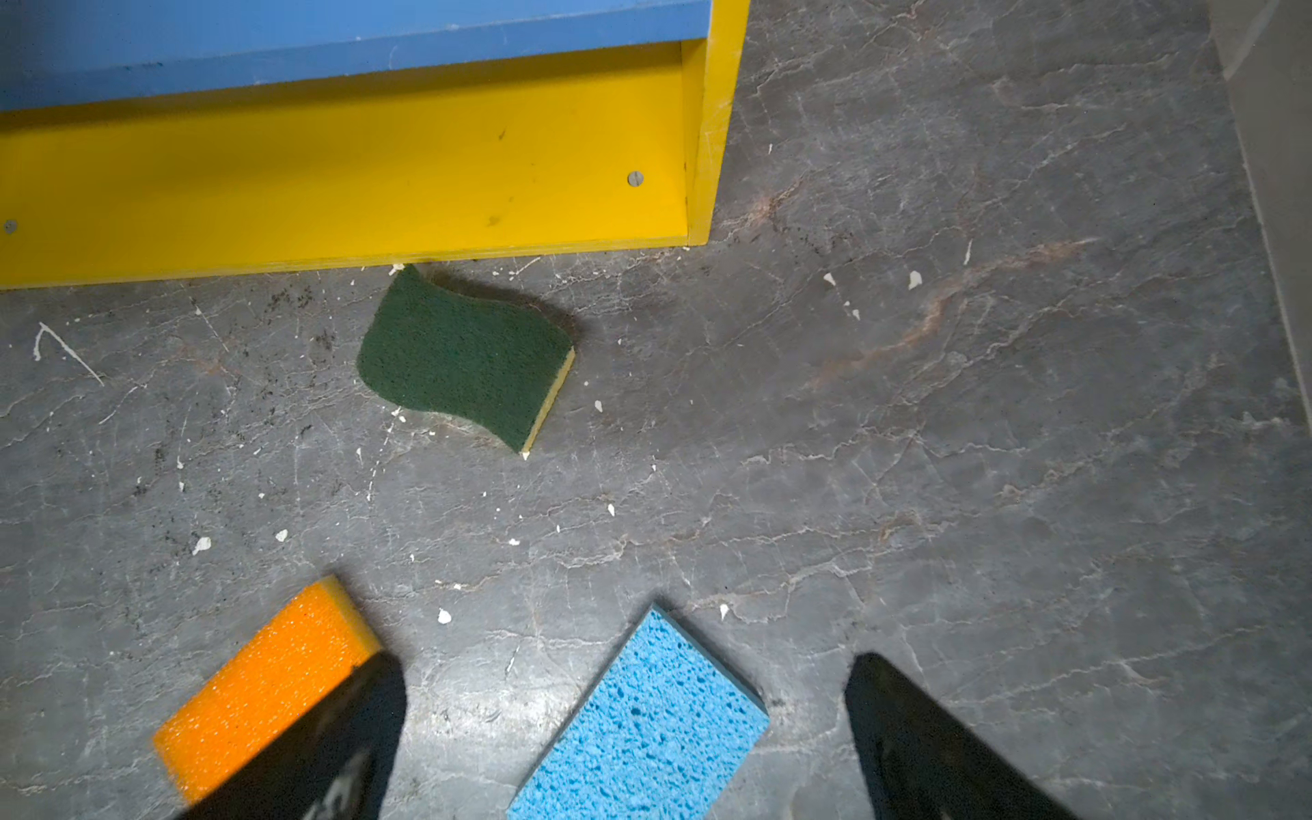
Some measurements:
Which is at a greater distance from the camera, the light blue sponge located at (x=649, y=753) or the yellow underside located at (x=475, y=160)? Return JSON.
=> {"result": "yellow underside"}
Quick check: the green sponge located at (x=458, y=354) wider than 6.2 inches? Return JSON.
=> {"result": false}
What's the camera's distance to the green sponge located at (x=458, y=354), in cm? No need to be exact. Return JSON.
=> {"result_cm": 26}
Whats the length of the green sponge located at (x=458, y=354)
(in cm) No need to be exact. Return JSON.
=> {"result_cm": 12}
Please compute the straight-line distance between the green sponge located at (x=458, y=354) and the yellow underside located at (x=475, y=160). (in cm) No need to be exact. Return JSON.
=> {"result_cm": 12}
